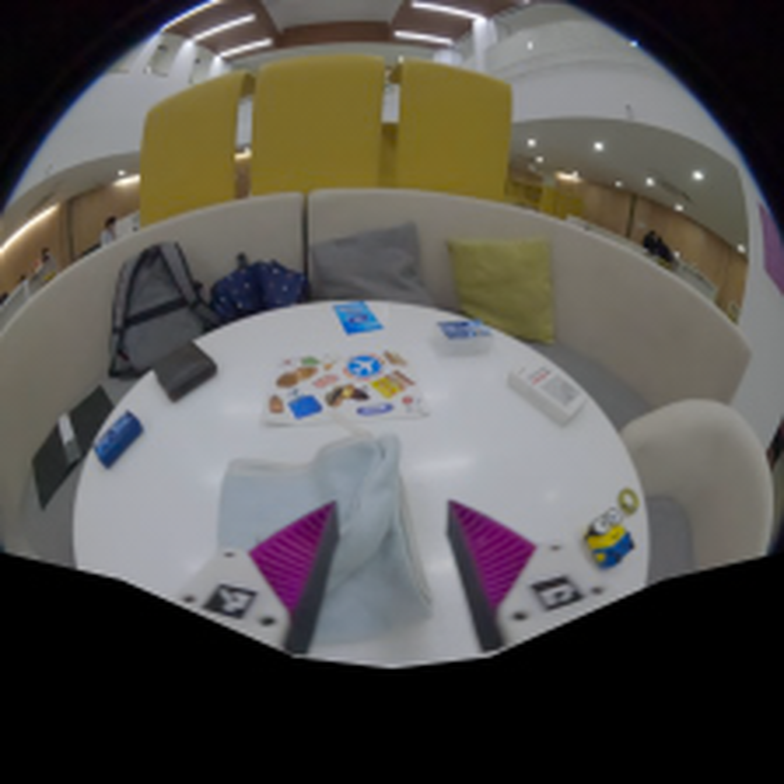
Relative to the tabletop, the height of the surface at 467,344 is 2.0cm.
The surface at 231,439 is 0.0cm above the tabletop.
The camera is 27.8cm above the tabletop.
